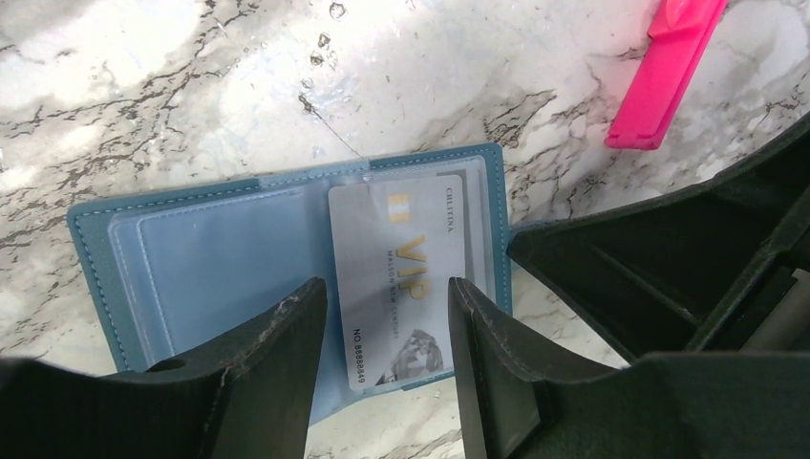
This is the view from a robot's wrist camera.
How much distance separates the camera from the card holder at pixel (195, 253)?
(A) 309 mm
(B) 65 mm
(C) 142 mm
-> (C)
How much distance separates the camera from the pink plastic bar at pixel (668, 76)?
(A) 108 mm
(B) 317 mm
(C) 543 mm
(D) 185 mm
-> (D)
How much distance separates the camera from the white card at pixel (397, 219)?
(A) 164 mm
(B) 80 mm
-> (A)
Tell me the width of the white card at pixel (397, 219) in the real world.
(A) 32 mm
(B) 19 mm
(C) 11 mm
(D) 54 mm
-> (D)
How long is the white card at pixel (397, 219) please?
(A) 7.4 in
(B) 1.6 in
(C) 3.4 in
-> (C)
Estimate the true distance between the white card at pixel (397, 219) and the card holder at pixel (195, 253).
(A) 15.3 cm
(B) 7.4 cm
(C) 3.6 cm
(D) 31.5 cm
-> (B)
